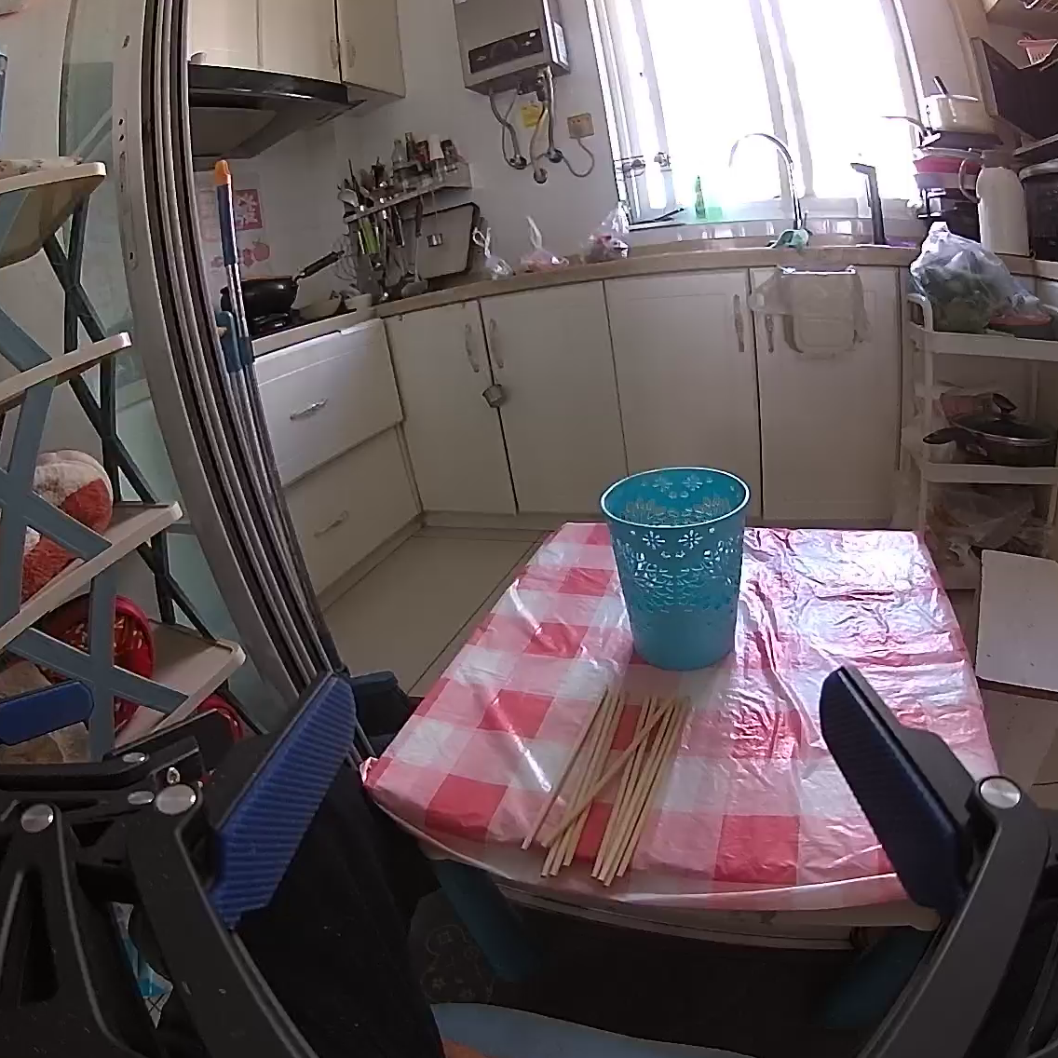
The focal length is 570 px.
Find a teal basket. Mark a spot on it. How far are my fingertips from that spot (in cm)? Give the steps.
Where the fingertips would meet: at (592, 674), depth ≈ 12.9 cm
Teal basket: at (693, 530), depth ≈ 44.6 cm
Forward = object depth - fingertip depth = 44.6 - 12.9 = 31.7 cm
Right of the fingertips ≈ 8.2 cm
Down from the fingertips ≈ -2.6 cm
Distance = √(forward² + right² + down²) = √(31.7² + 8.2² + (-2.6)²) = 32.8 cm
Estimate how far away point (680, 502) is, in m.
0.565
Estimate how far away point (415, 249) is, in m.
1.904
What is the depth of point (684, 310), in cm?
135.0
